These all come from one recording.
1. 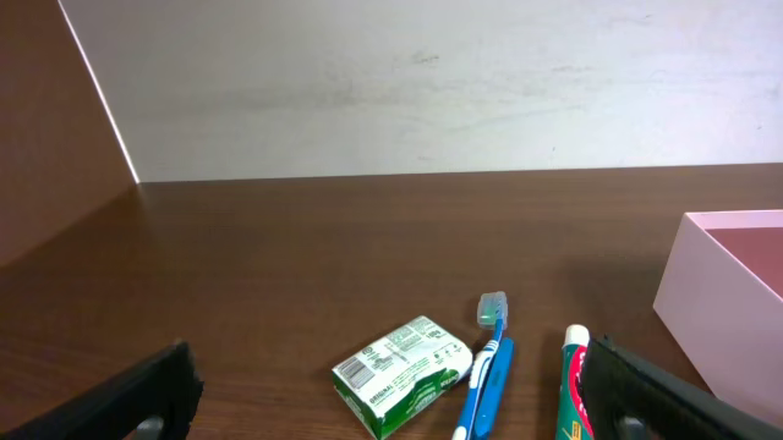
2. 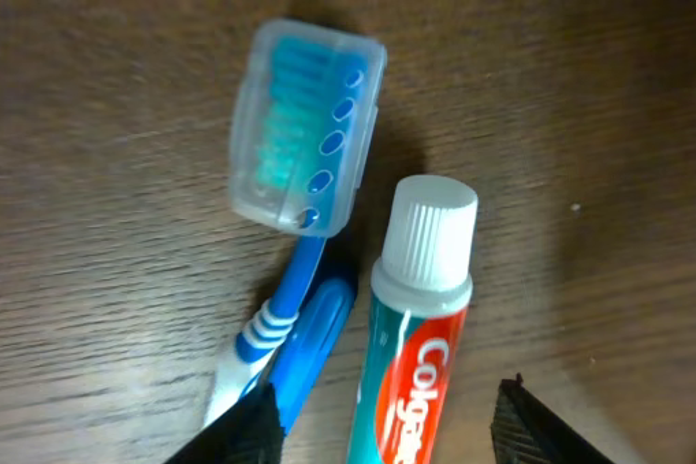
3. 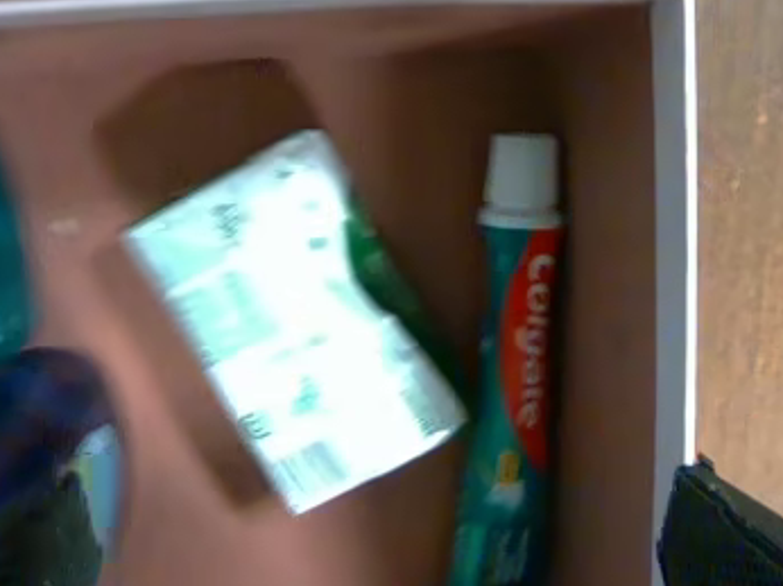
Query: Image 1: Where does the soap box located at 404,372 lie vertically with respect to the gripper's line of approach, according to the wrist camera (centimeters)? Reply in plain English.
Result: The gripper's vertical error to the soap box located at 404,372, expressed in its own frame, is 13.0 cm down.
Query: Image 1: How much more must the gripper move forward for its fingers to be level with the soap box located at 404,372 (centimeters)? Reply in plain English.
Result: Measured along the approach axis, the fingertips are short of the soap box located at 404,372 by 11.8 cm.
